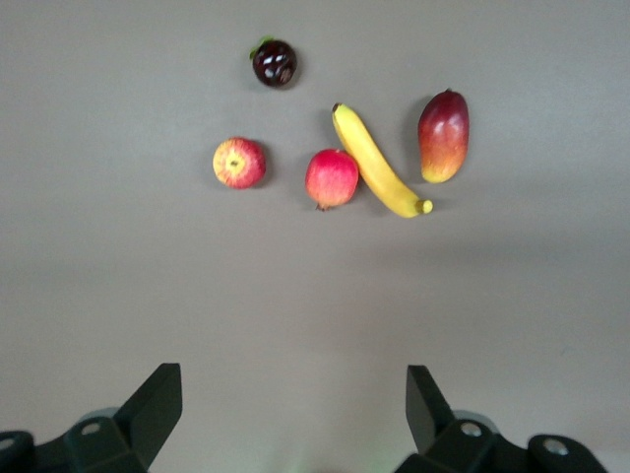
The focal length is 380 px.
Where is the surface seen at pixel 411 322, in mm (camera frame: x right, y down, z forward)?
(153, 133, 620)

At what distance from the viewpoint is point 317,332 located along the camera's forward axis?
2.084ft

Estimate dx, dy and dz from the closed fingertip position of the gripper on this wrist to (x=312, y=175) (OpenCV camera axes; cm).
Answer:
(0.3, -15.0, 35.3)

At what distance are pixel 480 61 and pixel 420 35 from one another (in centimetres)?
9.1

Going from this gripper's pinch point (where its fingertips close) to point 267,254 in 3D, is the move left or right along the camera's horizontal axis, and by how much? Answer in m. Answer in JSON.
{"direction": "left", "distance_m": 0.071}

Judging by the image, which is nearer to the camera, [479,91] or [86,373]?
[479,91]

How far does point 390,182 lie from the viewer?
0.533 meters

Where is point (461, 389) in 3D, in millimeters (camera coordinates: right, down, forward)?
(242, 251, 641)

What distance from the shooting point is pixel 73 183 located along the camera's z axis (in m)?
0.605

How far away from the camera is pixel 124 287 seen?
0.639 metres

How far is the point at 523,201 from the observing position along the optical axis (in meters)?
0.566

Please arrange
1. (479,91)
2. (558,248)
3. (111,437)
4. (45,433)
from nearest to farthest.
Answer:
1. (111,437)
2. (479,91)
3. (558,248)
4. (45,433)

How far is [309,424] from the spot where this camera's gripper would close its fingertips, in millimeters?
575

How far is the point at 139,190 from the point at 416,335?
19.82 inches

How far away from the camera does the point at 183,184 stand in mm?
595

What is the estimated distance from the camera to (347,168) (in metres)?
0.511

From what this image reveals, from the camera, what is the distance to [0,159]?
0.603m

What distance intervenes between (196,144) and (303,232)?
0.211m

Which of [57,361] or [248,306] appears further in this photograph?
[57,361]

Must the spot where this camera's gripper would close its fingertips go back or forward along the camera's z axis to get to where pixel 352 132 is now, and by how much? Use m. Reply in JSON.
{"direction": "forward", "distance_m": 0.357}

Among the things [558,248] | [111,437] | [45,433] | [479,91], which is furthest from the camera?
[45,433]

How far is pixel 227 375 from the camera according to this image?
664mm

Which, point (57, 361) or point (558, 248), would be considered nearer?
point (558, 248)

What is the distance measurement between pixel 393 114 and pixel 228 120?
24.3cm

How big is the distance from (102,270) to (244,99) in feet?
1.210

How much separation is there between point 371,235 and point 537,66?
329 millimetres

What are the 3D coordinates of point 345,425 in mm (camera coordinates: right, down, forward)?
(48, 326, 671)
